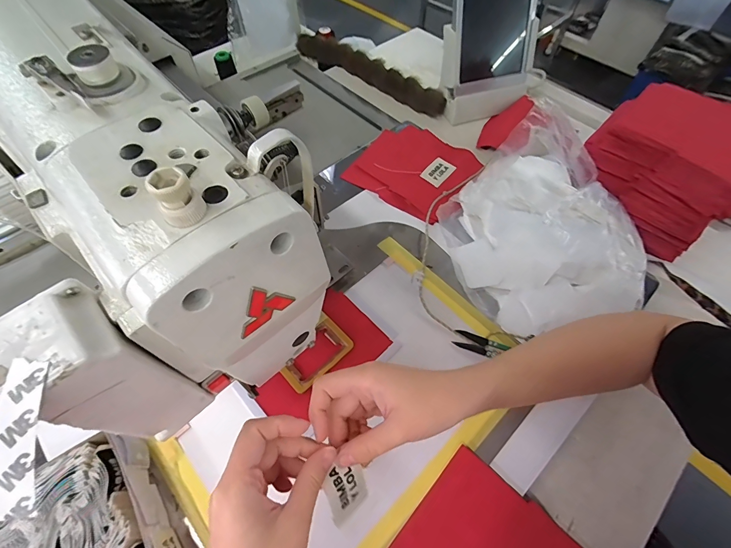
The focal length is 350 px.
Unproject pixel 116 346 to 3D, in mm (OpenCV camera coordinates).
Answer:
(-113, 33, 159)

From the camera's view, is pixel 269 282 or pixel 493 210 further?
pixel 493 210

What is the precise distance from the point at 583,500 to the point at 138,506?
415 millimetres

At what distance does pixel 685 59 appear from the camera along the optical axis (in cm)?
186.2

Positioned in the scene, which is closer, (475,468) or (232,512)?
(232,512)

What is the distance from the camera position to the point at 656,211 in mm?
462

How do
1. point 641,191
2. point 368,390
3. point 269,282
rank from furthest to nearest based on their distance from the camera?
point 641,191, point 368,390, point 269,282

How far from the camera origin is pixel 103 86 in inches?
8.60

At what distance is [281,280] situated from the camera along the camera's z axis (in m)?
0.205

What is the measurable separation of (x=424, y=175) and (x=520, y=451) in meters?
0.382

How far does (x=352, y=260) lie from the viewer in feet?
1.497

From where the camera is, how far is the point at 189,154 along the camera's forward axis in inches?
7.53

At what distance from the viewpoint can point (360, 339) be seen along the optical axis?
1.336 ft

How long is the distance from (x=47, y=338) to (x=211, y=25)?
58.26 inches

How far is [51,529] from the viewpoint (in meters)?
0.290

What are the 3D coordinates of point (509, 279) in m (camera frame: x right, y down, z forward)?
(0.183, 0.007, 0.446)

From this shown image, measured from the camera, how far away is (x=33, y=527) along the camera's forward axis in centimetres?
29.0

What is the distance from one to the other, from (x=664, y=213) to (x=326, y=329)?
46.1 centimetres

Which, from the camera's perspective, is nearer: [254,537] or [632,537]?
[254,537]

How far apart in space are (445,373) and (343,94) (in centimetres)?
57.8

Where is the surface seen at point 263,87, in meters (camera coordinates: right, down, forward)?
(-0.192, -0.353, 0.664)

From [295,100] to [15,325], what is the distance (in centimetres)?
51.4

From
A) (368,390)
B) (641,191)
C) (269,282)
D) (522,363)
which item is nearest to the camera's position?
(269,282)
